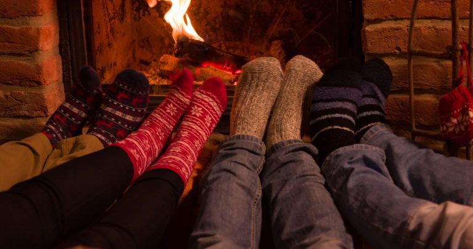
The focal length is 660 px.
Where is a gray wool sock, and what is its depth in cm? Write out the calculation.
Pixel: (292, 99)
Opposite edges: (268, 147), (307, 58)
Apparent size = √((307 − 268)² + (147 − 58)²) = 97 px
True size ≈ 24.9 cm
Depth = focal length × true size ÷ apparent size = 660 × 24.9 ÷ 97 = 169.4 cm
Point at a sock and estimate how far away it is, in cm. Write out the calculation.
Pixel: (158, 125)
Opposite edges: (133, 179), (191, 74)
Apparent size = √((191 − 133)² + (179 − 74)²) = 120 px
True size ≈ 29.9 cm
Depth = focal length × true size ÷ apparent size = 660 × 29.9 ÷ 120 = 164.4 cm
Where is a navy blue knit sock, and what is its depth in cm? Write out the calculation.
Pixel: (335, 107)
Opposite edges: (321, 163), (349, 58)
Apparent size = √((349 − 321)² + (163 − 58)²) = 109 px
True size ≈ 26.3 cm
Depth = focal length × true size ÷ apparent size = 660 × 26.3 ÷ 109 = 159.2 cm
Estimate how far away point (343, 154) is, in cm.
138.8
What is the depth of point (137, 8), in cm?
192.0
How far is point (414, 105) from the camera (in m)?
1.661
